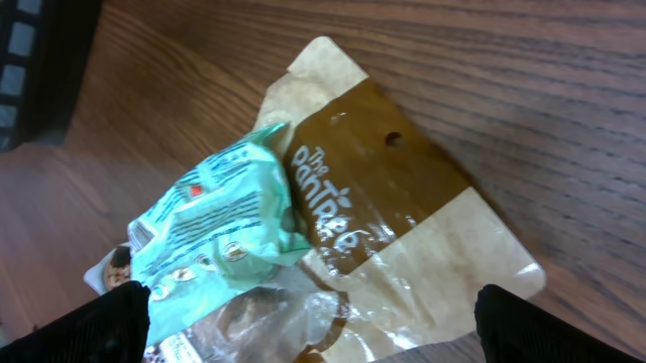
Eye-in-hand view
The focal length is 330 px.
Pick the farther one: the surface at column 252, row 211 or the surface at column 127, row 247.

That would be the surface at column 127, row 247.

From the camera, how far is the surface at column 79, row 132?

It's roughly 327 mm from the lens.

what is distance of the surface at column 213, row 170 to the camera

Approximately 152 mm.

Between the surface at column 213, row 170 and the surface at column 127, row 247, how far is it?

About 111 mm, straight-line.

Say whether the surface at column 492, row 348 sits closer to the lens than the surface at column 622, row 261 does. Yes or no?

yes

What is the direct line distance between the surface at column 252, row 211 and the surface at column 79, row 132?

Looks like 298 mm.

